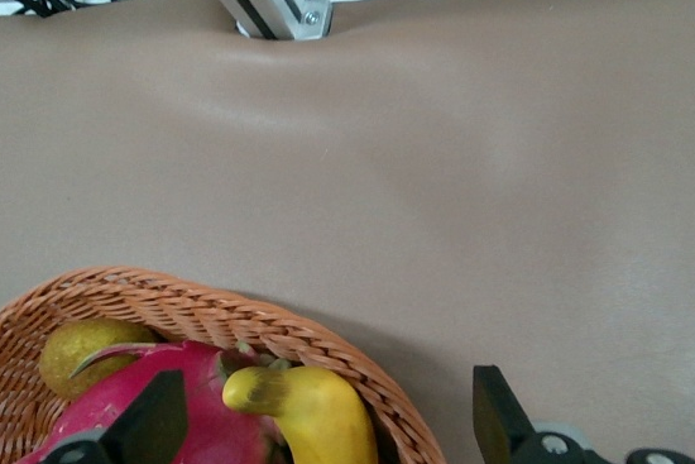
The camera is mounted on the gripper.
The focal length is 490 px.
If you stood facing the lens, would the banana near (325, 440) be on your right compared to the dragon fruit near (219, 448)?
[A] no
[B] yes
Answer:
A
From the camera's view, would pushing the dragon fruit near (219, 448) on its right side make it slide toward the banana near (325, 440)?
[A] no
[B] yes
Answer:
A
